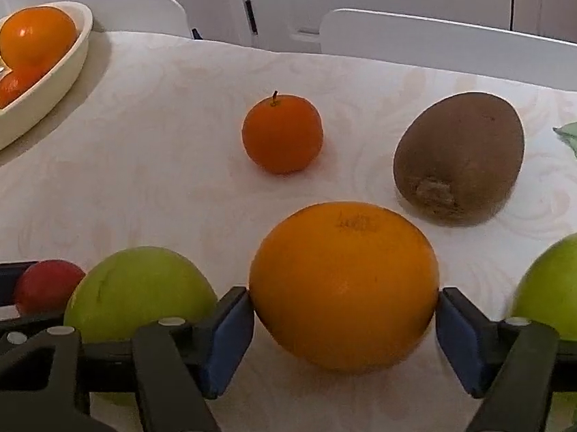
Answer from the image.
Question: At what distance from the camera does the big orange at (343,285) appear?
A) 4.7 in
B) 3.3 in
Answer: A

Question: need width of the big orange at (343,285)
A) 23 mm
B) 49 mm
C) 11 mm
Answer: B

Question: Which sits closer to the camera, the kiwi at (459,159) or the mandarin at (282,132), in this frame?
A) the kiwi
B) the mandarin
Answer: A

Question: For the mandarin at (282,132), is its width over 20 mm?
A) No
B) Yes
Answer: B

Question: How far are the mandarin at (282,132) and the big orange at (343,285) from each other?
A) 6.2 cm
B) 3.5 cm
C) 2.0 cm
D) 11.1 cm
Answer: D

